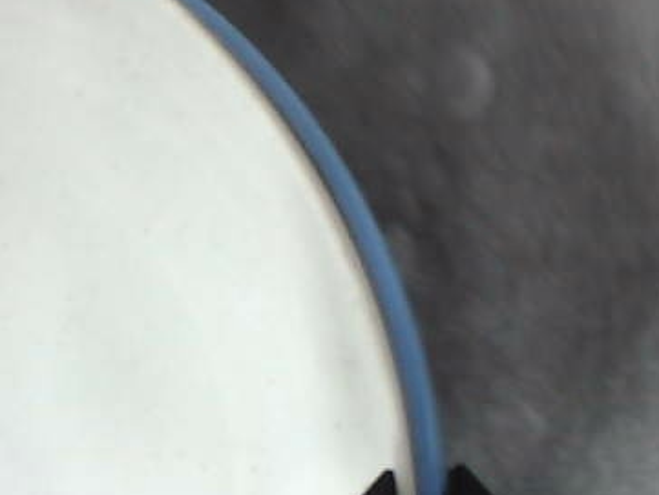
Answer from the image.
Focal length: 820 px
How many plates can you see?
I can see one plate.
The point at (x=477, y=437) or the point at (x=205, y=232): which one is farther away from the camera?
The point at (x=477, y=437)
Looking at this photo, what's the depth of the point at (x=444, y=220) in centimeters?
19.3 centimeters
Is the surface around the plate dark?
Yes, it's dark grey.
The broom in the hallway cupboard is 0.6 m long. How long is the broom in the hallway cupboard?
The broom in the hallway cupboard is 0.6 m long.
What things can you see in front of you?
A plate, a dark surface and dark gripper tips.
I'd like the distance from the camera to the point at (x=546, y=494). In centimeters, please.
17.6 centimeters
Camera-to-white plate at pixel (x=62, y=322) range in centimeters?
17.1 centimeters
